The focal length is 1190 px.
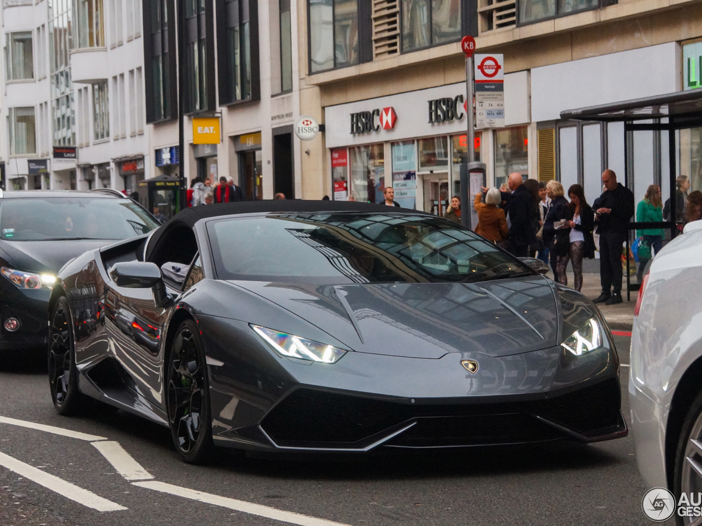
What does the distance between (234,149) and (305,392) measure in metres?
36.0

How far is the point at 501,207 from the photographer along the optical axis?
1880 cm

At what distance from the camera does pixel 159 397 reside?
6.36 metres

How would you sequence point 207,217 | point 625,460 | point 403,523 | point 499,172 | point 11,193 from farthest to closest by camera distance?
point 499,172, point 11,193, point 207,217, point 625,460, point 403,523

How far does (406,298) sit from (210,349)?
985 mm

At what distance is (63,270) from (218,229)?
6.82 feet

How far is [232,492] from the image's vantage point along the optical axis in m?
5.28

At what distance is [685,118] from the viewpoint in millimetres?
16037

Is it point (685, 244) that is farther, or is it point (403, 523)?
point (403, 523)

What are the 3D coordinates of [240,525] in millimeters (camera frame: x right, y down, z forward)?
(-432, 1028, 4671)

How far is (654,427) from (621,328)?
9.84m

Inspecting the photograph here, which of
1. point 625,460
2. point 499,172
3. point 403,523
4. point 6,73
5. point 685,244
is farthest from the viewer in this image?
point 6,73

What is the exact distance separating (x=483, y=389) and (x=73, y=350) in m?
3.52

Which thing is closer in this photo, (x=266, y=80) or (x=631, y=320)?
(x=631, y=320)

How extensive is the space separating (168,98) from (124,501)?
42272 mm

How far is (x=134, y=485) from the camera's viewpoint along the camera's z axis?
5.53 metres

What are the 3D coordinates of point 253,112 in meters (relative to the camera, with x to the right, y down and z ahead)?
(-3.17, -4.88, 38.71)

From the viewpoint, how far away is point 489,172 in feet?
86.6

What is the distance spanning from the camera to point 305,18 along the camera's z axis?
34.8m

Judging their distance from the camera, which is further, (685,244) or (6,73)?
(6,73)

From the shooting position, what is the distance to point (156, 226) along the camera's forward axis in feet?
38.0

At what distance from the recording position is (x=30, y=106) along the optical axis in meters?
73.4

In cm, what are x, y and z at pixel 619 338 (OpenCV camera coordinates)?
(279, 79, 1243)
